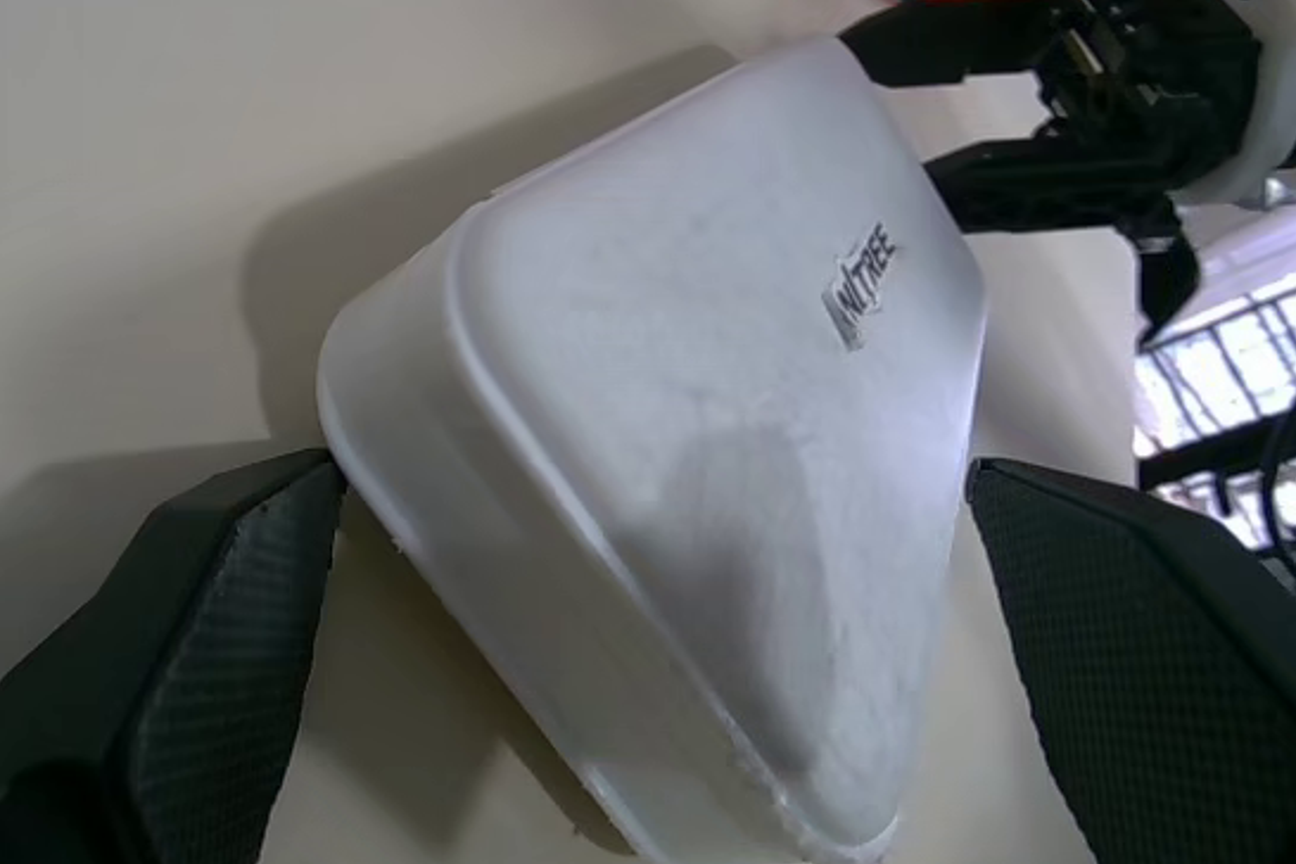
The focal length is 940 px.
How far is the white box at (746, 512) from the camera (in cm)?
10.3
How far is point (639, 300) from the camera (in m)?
0.101
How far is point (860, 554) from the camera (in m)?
0.116
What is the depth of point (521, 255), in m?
0.089
